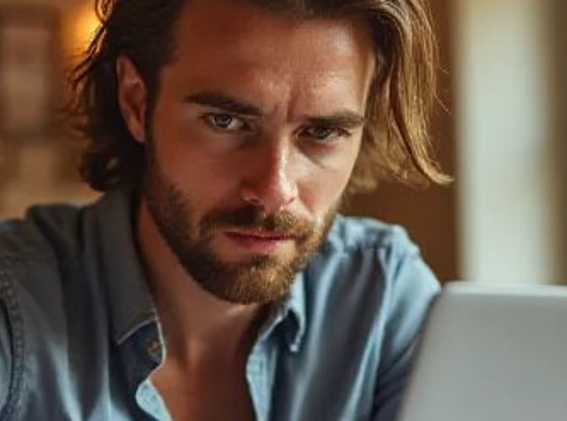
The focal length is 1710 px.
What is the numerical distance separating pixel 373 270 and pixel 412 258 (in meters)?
0.07

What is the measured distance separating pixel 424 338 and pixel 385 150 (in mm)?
1200

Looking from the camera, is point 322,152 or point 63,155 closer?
point 322,152

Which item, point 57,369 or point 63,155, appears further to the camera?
point 63,155

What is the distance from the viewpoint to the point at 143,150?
1922 millimetres

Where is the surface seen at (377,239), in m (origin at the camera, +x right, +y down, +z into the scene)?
(0.10, 0.03, 1.91)

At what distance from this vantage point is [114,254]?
1.74 meters

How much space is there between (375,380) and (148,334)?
0.28 m

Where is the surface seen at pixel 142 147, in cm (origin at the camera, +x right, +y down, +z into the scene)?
(-16, -7, 196)

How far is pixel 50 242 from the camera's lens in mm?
1762

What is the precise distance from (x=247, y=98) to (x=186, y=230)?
17 centimetres

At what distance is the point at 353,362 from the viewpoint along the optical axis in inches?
70.5

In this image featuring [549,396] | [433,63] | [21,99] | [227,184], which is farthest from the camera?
[21,99]

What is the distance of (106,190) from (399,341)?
0.39 m

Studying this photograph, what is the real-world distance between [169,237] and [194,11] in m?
0.23

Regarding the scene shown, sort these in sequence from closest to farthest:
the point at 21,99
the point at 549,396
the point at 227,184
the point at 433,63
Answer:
the point at 549,396 < the point at 227,184 < the point at 433,63 < the point at 21,99

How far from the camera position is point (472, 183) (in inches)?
162

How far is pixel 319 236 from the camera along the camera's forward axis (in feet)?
5.52

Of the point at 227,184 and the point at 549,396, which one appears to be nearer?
the point at 549,396

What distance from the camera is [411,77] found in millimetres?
1867

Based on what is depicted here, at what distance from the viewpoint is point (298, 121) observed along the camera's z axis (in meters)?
1.59

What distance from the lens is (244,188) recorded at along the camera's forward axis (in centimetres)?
160

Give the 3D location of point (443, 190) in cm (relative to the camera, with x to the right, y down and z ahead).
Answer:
(39, -5, 421)
